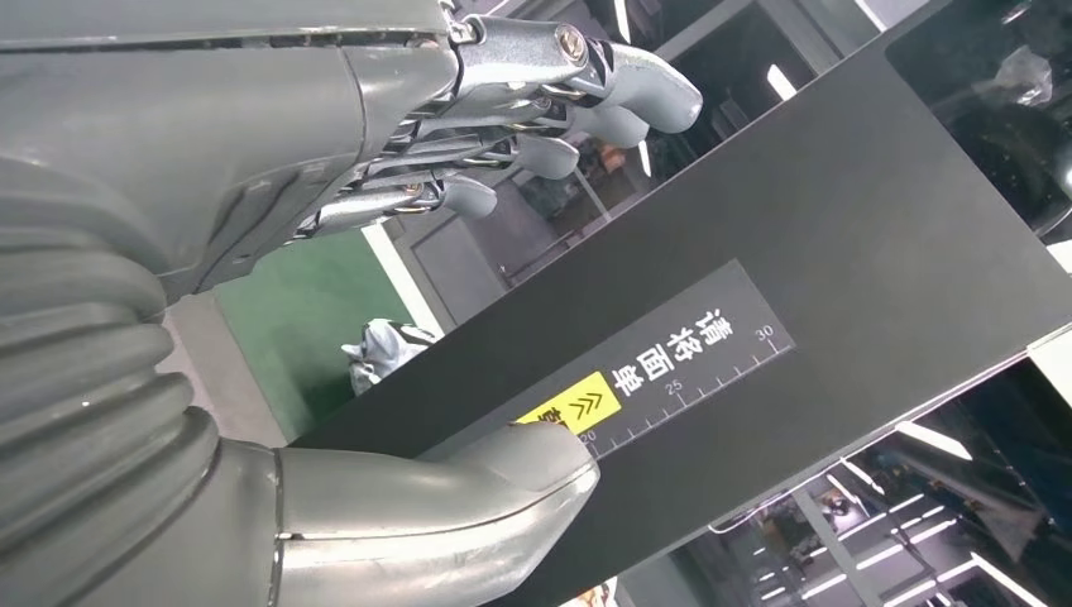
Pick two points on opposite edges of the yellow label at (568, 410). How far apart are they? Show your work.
Actual size ≈ 2.2 cm
Endpoints: (559, 395), (581, 431)
Size in the image = √((581 - 559)² + (431 - 395)²) = 42 px
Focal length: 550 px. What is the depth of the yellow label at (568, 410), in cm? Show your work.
Depth = focal length · actual size / size in the image = 550 · 2.2 / 42 = 28.8 cm
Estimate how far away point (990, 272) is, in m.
0.239
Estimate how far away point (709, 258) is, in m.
0.269
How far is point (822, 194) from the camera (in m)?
0.257
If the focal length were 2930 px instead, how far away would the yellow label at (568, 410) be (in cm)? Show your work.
Depth = focal length · actual size / size in the image = 2930 · 2.2 / 42 = 153.5 cm
